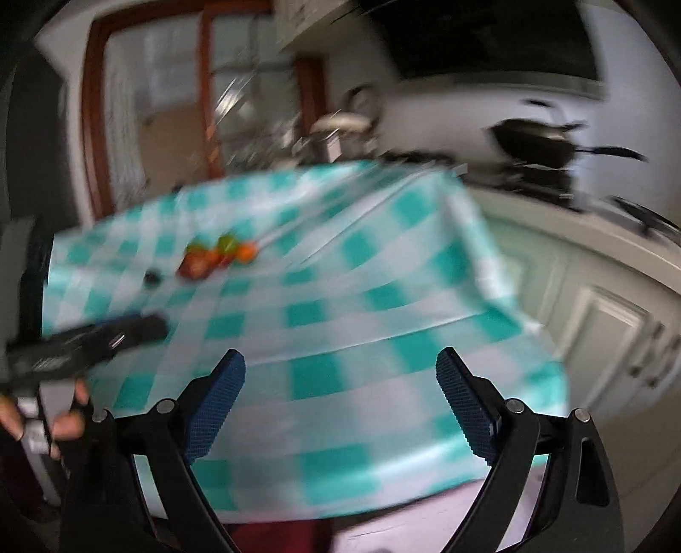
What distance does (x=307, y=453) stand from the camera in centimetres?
19.5

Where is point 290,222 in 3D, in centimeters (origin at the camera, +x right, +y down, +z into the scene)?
(-12.4, -14.2, 60.8)

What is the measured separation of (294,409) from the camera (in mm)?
238

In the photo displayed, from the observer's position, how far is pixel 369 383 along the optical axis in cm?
26.4

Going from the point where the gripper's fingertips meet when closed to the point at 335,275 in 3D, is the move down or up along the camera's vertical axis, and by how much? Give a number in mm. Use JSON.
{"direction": "up", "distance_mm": 49}

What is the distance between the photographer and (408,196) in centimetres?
41.2

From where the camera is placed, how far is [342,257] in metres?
0.458

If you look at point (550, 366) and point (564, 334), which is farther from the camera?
point (564, 334)

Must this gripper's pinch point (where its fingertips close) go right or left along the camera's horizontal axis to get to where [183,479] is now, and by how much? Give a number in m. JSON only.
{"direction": "left", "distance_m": 0.039}

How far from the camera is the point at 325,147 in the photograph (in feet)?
3.570

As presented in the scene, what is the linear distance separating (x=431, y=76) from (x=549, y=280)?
3.142ft

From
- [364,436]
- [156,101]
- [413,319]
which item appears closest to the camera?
[364,436]

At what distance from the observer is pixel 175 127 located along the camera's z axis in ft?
8.322

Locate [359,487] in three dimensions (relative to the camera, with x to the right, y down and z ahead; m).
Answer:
(0.014, 0.170, 0.167)

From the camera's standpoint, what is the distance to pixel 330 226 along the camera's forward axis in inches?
18.98

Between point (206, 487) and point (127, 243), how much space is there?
66.2 centimetres

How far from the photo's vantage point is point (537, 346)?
0.266 m

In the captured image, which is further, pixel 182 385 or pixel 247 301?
pixel 247 301

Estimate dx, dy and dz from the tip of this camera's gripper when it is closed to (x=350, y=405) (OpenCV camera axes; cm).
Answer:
(0.8, 8.6, 11.1)

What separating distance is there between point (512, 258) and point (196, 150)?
3.358 meters

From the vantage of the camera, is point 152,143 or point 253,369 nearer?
point 253,369

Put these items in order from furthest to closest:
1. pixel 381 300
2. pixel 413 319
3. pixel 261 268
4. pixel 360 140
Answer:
1. pixel 360 140
2. pixel 261 268
3. pixel 381 300
4. pixel 413 319

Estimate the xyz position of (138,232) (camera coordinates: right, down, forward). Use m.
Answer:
(-0.551, -0.133, 0.544)

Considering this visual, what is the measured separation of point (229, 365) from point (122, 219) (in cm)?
74.3

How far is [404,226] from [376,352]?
0.695ft

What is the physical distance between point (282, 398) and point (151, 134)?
3969mm

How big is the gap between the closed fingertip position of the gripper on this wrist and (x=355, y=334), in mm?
209
